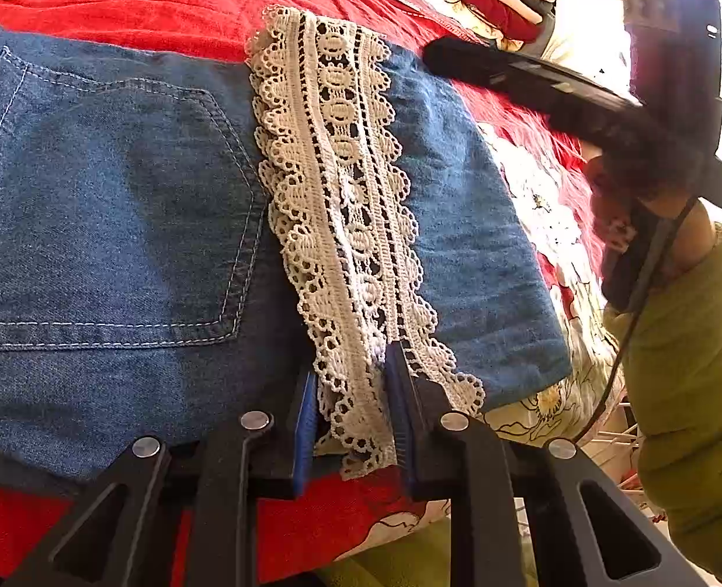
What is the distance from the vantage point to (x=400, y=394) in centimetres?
9.8

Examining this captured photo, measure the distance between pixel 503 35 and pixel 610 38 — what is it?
62.0 cm

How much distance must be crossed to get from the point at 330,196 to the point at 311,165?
1.5cm

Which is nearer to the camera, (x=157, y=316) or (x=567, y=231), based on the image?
(x=157, y=316)

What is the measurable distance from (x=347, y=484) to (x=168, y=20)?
25.9 centimetres

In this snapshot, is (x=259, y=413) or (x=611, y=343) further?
(x=611, y=343)

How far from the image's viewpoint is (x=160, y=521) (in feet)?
0.184

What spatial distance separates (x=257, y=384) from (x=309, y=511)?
5.3 cm

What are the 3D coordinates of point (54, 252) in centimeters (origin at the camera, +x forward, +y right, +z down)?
(7.2, -8.4, -0.9)

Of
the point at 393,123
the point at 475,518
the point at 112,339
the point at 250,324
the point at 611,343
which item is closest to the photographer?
the point at 475,518

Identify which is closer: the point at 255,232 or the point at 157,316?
the point at 157,316

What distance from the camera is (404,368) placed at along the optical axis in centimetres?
10.9

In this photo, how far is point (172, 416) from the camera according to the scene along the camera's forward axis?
8.6cm

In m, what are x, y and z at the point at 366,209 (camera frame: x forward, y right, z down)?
(0.141, 0.002, -0.034)

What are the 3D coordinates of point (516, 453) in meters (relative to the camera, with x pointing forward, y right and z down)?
(0.075, 0.037, 0.039)

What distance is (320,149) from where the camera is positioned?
5.32 inches

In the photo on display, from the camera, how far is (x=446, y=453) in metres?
0.076

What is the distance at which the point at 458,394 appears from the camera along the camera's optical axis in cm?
14.2

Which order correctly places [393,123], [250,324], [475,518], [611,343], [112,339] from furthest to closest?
[611,343] → [393,123] → [250,324] → [112,339] → [475,518]

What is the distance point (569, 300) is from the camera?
0.259 meters

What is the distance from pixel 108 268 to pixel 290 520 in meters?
0.101

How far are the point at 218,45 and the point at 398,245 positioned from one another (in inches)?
6.06

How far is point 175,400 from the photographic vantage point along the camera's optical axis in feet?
0.288
